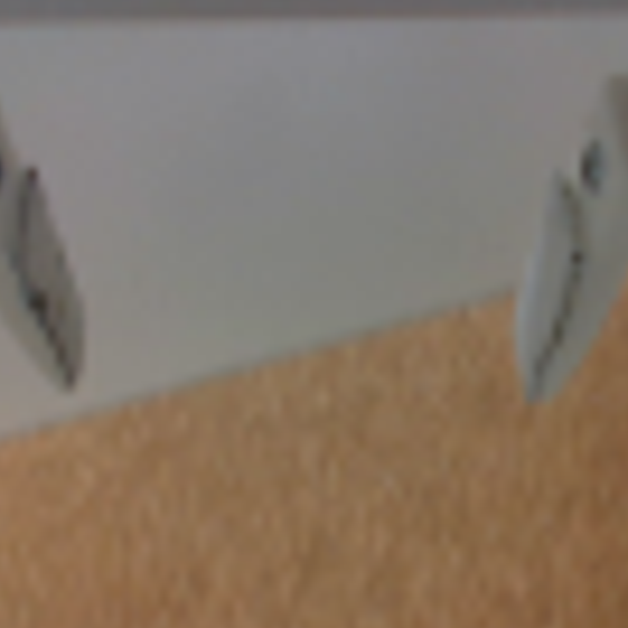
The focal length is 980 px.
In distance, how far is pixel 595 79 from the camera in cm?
39.1

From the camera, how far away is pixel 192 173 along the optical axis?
425 mm

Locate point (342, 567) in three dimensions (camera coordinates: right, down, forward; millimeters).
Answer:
(11, 98, 380)

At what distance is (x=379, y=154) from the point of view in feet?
1.364

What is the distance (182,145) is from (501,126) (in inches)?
5.21

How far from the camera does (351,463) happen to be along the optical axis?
0.414 metres

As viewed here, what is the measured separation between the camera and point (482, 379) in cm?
41.8

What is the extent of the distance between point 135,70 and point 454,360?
0.592 feet

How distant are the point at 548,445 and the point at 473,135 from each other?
13.0 cm

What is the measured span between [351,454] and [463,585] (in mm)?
83

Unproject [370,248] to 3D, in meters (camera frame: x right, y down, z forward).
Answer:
(0.025, -0.030, 0.444)

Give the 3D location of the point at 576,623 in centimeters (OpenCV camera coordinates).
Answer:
(8.8, 10.4, 32.8)

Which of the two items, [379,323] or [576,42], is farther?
[379,323]

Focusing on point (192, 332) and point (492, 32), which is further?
point (192, 332)

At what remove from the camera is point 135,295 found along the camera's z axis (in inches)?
18.33

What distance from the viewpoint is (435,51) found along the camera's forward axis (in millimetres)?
386

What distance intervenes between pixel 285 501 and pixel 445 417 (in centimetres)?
7.6

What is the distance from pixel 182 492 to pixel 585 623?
188 millimetres

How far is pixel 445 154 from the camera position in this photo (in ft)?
1.360

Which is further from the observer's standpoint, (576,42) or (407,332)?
(407,332)

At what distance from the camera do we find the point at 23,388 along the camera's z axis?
19.65 inches
